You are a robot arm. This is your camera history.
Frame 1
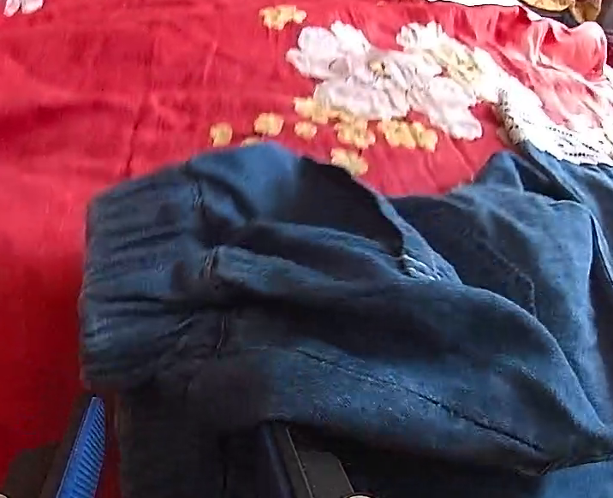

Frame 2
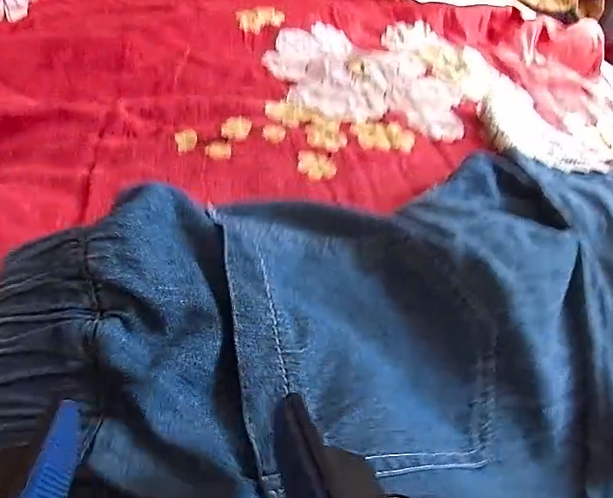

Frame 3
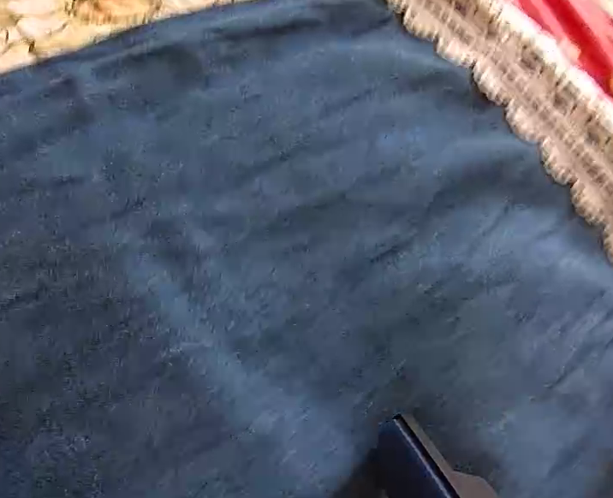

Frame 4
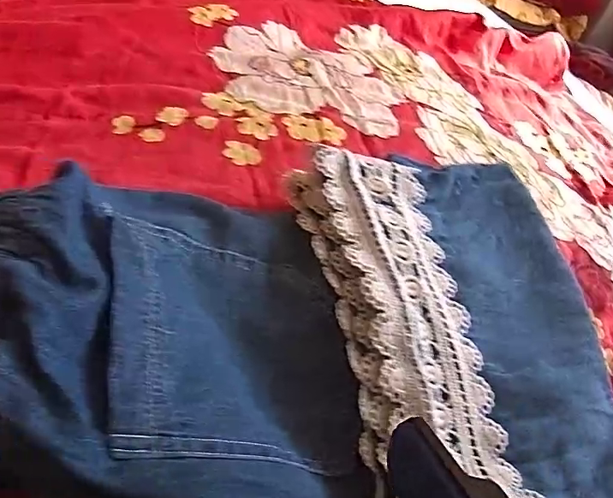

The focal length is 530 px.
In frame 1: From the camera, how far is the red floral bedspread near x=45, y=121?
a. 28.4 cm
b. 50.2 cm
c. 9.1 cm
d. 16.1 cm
a. 28.4 cm

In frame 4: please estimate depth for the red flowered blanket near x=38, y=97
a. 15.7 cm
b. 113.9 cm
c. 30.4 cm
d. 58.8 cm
c. 30.4 cm

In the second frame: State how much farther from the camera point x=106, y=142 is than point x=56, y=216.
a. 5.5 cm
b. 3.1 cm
a. 5.5 cm

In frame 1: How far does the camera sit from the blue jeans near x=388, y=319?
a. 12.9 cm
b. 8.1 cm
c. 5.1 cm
a. 12.9 cm

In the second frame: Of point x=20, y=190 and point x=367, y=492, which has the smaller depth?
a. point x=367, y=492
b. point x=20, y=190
a. point x=367, y=492

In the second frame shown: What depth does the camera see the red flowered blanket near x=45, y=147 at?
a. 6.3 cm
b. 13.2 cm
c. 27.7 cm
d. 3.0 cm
c. 27.7 cm

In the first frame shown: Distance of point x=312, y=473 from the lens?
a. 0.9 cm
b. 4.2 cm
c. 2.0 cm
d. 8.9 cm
d. 8.9 cm

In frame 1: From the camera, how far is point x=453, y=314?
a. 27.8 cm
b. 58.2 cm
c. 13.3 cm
c. 13.3 cm

